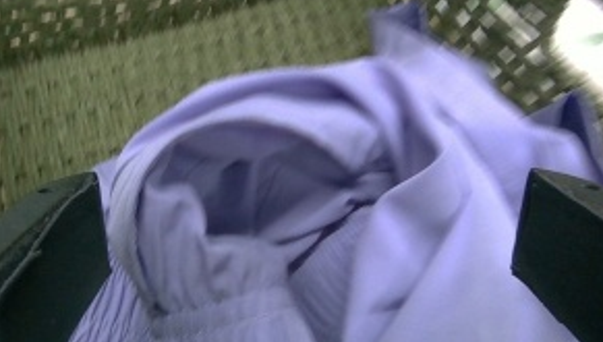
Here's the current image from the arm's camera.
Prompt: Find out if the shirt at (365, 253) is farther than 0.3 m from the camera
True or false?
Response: false

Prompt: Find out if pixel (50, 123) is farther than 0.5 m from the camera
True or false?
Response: false

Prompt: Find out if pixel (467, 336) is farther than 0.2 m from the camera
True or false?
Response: false

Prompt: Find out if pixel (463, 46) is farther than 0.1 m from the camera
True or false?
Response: true

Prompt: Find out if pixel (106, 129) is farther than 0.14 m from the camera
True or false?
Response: true

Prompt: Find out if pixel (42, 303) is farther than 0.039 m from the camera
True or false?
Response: true

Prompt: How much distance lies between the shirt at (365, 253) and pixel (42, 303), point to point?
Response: about 0.092 m

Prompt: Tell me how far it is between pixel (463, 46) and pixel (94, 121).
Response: about 0.205 m

